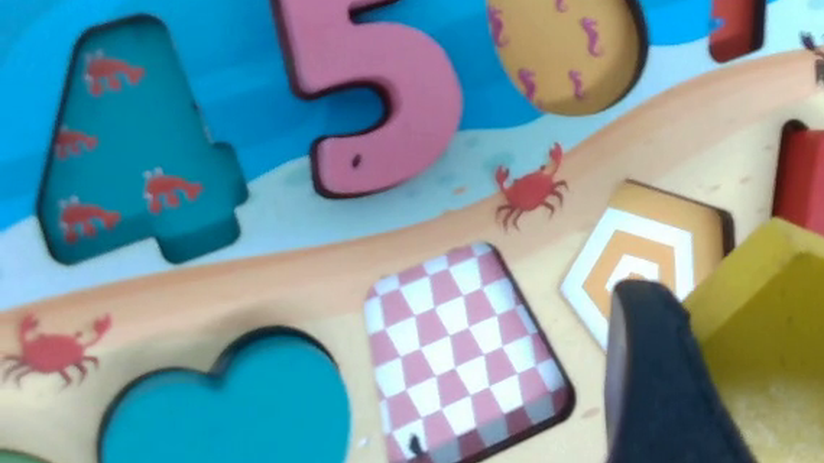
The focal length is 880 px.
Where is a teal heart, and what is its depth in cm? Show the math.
Pixel: (271, 405)
Opposite edges: (120, 397), (347, 397)
Size in pixels = 347 - 120 = 227 px
True size ≈ 3.3 cm
Depth = focal length * true size / size in pixels = 880 * 3.3 / 227 = 12.8 cm
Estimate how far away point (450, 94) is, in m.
0.145
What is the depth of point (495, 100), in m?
0.154
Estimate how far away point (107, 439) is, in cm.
12.8
